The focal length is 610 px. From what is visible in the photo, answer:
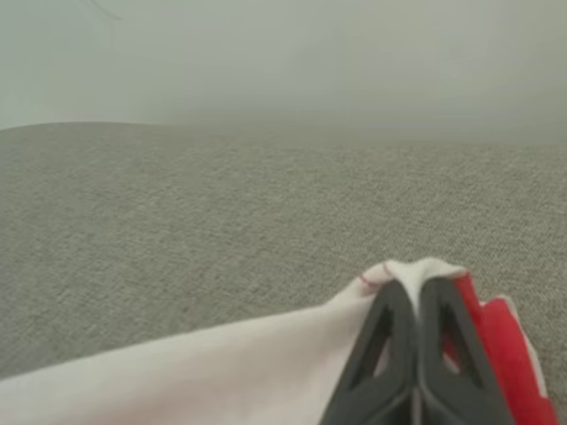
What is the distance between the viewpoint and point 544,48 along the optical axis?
271 millimetres

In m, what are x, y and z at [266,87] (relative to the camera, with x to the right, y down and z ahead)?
(-0.010, -0.081, 0.414)

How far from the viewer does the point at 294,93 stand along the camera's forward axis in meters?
0.402

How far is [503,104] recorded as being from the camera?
30.6cm

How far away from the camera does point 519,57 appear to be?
11.12 inches

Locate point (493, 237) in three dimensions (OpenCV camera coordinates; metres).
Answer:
(0.051, 0.006, 0.143)

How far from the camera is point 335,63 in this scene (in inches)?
14.22

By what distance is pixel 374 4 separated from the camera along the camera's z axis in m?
0.315

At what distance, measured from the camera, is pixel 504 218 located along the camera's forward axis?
14.7 centimetres

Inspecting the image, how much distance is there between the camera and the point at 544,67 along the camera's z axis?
0.278 meters

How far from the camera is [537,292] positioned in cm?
12.4

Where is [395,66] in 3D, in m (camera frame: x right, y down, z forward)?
(0.061, -0.081, 0.334)
